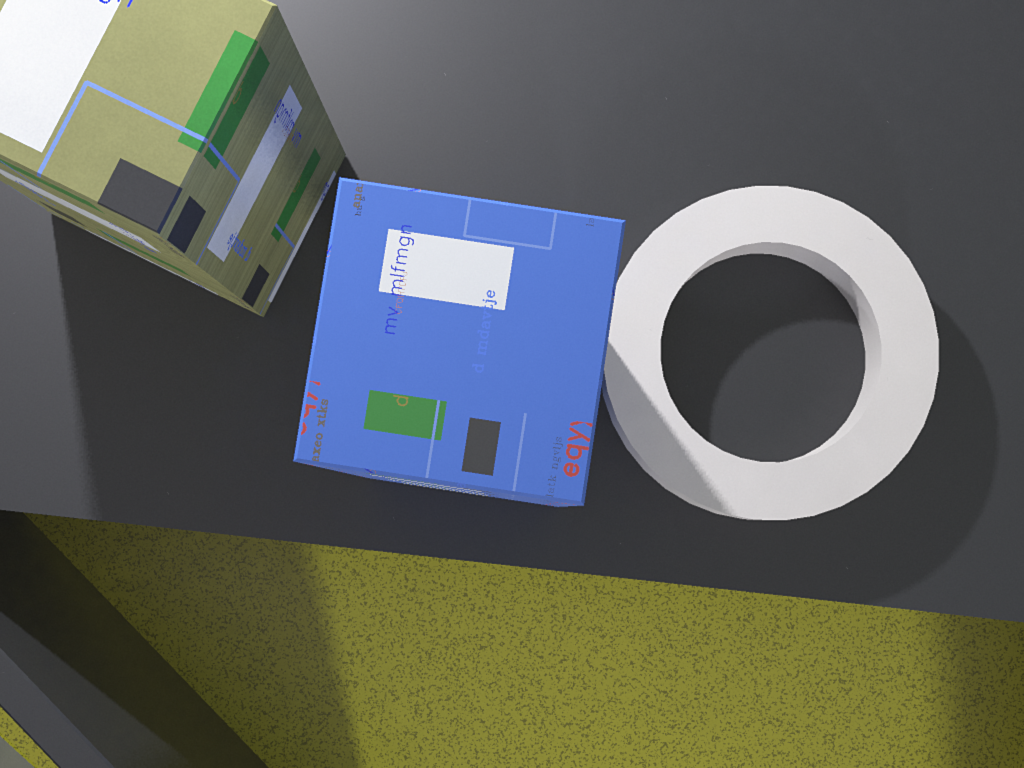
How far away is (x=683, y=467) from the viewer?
53.0cm

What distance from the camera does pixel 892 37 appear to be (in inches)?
22.33

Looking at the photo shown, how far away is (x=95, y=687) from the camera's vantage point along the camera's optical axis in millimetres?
602

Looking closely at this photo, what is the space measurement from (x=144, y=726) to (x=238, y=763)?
0.078m

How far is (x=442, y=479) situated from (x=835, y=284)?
24.6 cm

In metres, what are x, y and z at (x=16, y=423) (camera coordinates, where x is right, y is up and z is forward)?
(-0.177, -0.014, 0.555)

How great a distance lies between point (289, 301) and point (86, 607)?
208mm

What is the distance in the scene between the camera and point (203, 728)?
680 mm

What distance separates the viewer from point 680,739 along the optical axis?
721 mm

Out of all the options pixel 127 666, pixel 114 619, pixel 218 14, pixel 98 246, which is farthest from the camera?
pixel 114 619

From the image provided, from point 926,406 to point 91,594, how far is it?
0.386 m

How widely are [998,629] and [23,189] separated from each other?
48.1cm

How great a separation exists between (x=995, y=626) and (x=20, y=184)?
0.485 metres

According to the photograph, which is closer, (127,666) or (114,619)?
(127,666)

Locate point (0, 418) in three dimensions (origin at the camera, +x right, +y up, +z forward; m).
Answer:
(-0.182, -0.012, 0.555)

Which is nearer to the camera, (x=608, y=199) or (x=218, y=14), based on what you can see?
(x=218, y=14)

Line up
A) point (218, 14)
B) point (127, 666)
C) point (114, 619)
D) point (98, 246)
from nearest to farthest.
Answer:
point (218, 14)
point (98, 246)
point (127, 666)
point (114, 619)

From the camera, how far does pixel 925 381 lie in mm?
533

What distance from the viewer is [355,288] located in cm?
36.2

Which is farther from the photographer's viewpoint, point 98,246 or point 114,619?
point 114,619

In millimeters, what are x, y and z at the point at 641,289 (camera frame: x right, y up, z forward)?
(45, 32, 535)

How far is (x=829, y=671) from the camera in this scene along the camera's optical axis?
0.724 m

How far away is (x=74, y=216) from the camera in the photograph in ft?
1.647
